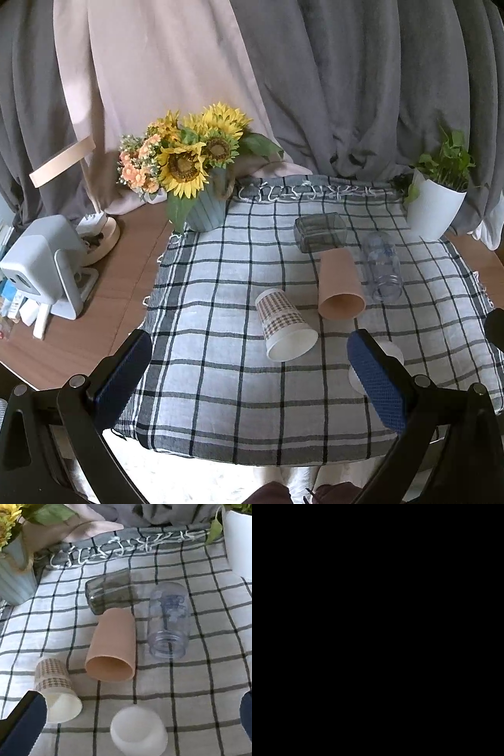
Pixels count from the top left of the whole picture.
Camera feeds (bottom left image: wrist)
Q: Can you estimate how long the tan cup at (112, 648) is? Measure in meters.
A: 0.119 m
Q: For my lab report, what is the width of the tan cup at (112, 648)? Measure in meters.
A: 0.070 m
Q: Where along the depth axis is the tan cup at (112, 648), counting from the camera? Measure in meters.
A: 0.358 m
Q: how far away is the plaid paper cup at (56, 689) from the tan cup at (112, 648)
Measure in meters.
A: 0.099 m
